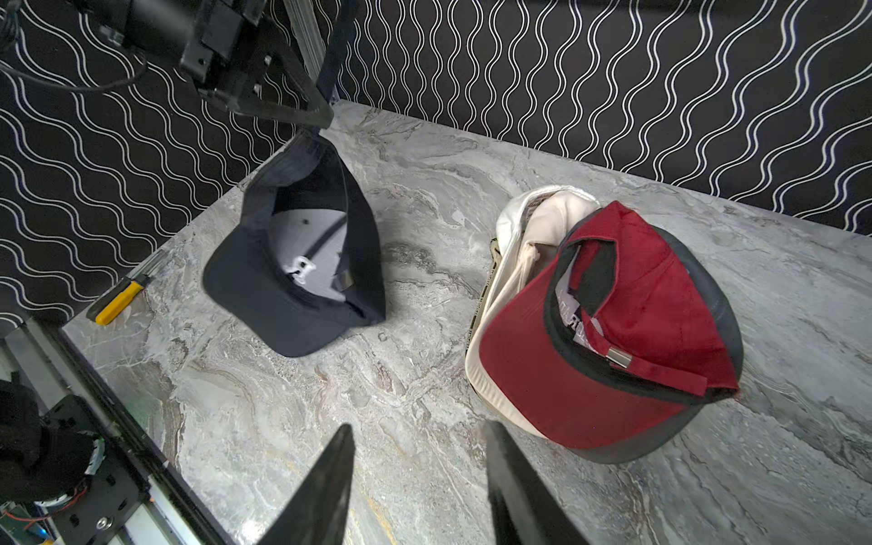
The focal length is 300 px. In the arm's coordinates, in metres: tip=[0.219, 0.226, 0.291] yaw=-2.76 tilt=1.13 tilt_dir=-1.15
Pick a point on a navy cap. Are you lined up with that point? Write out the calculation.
Navy cap: pixel (303, 303)
Spot straight below the gripper: (447, 497)
Gap right in the image ≈ -0.161 m
Gap up in the image ≈ 0.170 m
Image right, in the arm's axes = (cos(yaw), sin(yaw)) = (cos(-2.76), sin(-2.76)) = (-0.928, -0.372)
Image up, in the arm's axes = (-sin(yaw), cos(yaw)) = (0.372, -0.928)
Move = gap right · image right + gap up · image up = -0.161 · (-0.928, -0.372) + 0.170 · (0.372, -0.928) = (0.213, -0.098) m
New position = tip + move = (0.219, 0.226) + (0.213, -0.098) = (0.432, 0.128) m
Length of the move = √(0.213² + (-0.098)²) = 0.234 m
Lined up (within 0.02 m)? 0.234 ≥ 0.02, so no
